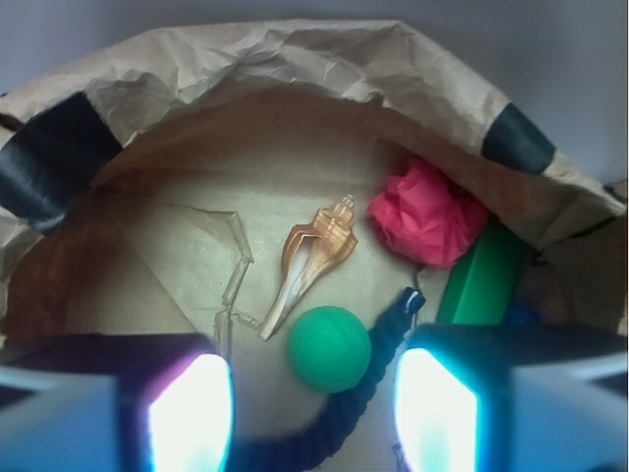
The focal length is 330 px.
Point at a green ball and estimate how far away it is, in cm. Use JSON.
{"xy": [330, 349], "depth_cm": 14.0}
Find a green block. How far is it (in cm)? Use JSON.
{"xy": [486, 277], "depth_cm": 16.8}
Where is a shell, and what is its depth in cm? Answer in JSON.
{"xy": [314, 257], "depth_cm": 16.8}
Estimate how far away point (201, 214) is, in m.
0.185
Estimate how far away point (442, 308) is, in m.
0.177
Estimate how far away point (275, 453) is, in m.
0.161
